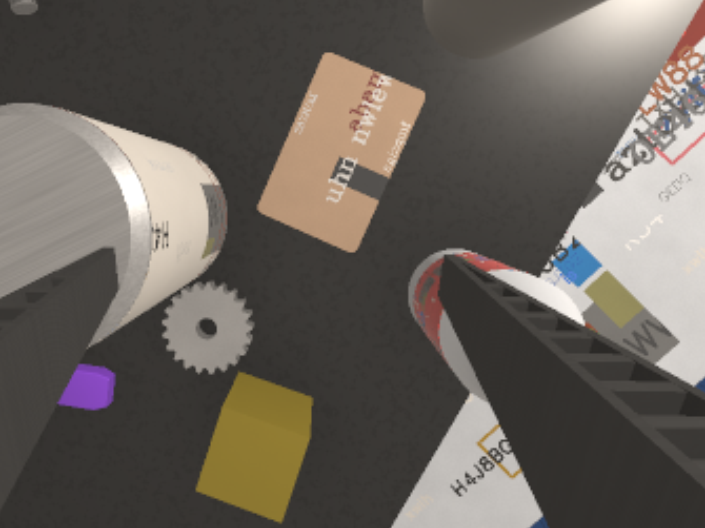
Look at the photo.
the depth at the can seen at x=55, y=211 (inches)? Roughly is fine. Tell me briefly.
Roughly 5 inches from the viewpoint.
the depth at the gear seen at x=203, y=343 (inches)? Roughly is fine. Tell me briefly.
Roughly 9 inches from the viewpoint.
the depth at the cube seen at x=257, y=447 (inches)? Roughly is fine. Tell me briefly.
Roughly 8 inches from the viewpoint.
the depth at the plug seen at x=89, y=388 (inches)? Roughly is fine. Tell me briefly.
Roughly 9 inches from the viewpoint.
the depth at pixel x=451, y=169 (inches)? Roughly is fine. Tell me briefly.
Roughly 9 inches from the viewpoint.
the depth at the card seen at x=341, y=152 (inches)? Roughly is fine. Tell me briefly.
Roughly 9 inches from the viewpoint.
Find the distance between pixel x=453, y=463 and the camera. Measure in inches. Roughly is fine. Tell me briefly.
10 inches or so.
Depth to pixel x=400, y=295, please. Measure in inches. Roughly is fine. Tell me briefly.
Roughly 9 inches.
